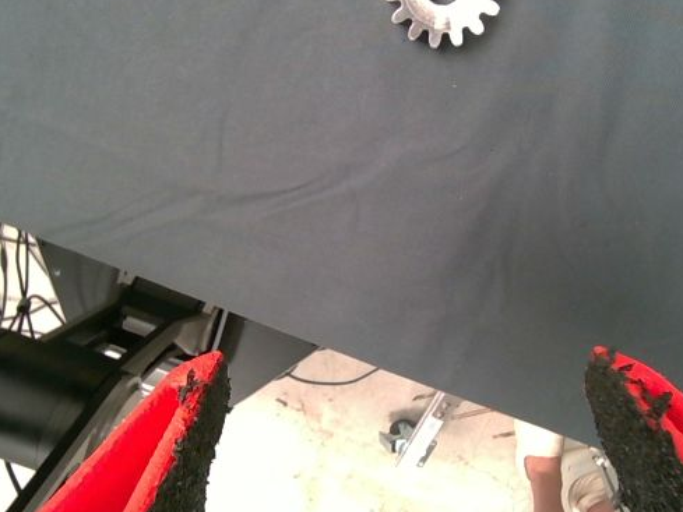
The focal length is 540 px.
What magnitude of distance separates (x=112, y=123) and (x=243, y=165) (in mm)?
72

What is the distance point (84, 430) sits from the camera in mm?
524

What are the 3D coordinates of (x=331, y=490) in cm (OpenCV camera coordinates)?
(-2.7, 69.4, 162.8)

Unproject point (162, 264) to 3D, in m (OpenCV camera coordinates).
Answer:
(-0.103, 0.004, 0.314)

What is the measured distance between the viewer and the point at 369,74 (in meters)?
0.259

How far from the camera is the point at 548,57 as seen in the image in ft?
0.801

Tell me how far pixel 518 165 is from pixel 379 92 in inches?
3.15

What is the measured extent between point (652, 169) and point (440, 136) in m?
0.109

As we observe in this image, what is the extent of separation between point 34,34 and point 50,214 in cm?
9.7

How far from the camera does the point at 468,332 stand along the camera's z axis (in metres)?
0.308

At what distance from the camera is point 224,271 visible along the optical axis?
31.1cm

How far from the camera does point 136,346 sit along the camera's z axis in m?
0.729

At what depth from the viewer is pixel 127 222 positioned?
12.02 inches

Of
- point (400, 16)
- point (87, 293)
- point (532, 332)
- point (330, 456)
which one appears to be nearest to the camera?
point (400, 16)

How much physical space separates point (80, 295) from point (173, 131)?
2.909ft

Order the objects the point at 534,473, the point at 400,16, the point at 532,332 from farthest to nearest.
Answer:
the point at 534,473, the point at 532,332, the point at 400,16

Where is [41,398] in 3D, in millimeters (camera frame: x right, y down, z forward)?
(-301, 143, 557)

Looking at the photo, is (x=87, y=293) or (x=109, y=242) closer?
(x=109, y=242)

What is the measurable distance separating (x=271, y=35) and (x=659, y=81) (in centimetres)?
18.8

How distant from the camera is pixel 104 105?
10.98 inches

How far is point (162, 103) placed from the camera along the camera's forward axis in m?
0.275

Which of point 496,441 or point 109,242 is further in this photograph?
point 496,441

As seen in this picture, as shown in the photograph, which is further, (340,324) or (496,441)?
(496,441)
